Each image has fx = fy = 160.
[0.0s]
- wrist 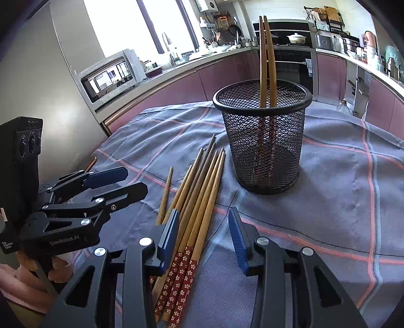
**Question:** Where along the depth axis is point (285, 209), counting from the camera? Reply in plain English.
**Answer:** Estimated at 0.135 m.

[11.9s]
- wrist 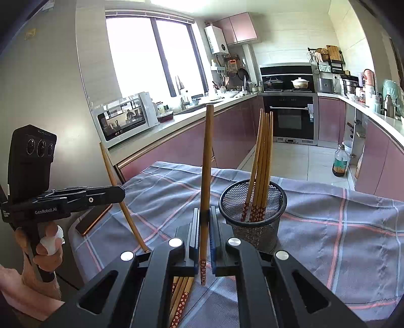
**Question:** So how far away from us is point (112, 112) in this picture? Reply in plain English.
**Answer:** The camera is 0.725 m from point (112, 112).

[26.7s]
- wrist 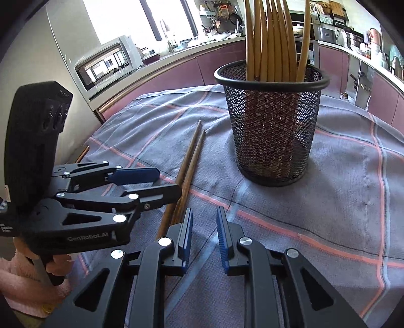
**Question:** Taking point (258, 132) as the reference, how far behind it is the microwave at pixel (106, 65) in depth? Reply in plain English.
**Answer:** 0.443 m farther.

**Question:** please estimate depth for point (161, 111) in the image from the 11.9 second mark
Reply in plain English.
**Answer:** 1.410 m.

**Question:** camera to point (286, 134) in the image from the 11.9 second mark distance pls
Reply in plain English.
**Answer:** It's 2.071 m away.

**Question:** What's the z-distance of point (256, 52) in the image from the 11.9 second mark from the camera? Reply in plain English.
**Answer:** Close to 1.965 m.

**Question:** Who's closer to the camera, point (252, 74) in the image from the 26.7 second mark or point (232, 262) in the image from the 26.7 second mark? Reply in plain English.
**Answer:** Point (232, 262) in the image from the 26.7 second mark is the nearer one.

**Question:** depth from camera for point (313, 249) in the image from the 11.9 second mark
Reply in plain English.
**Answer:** 0.180 m or so.

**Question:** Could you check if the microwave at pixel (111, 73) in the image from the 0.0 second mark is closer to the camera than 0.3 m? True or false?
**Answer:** False.

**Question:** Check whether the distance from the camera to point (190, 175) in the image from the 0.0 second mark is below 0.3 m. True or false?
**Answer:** True.

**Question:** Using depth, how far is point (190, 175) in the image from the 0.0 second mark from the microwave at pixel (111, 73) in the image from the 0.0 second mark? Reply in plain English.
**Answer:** About 0.841 m, straight-line.

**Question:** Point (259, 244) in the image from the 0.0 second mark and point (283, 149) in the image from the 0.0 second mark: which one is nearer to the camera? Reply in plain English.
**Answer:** That would be point (259, 244) in the image from the 0.0 second mark.

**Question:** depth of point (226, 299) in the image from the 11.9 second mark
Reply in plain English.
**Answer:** 0.161 m from the camera.

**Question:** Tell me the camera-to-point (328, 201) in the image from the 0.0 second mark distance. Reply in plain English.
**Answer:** Roughly 0.121 m from the viewpoint.

